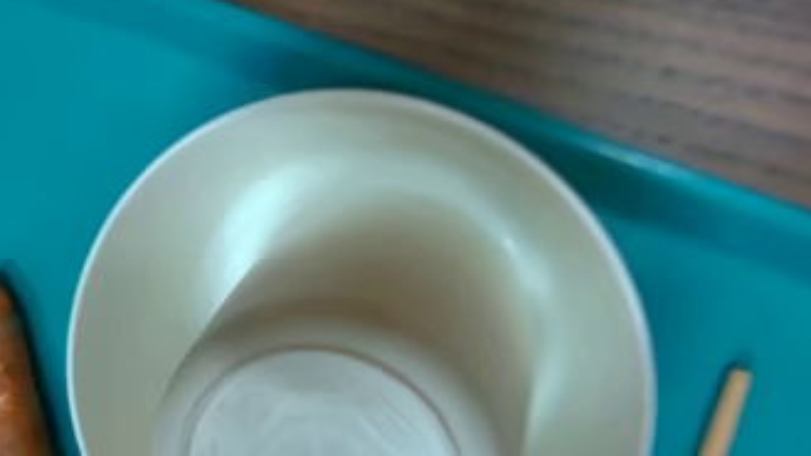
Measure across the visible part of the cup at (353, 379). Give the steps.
Real size ≈ 11.6 cm
Edge pixels: (70, 379), (652, 379)
Size in pixels = 652 − 70 = 582 px
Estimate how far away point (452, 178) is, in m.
0.156
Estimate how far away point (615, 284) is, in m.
0.144
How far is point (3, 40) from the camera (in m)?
0.219
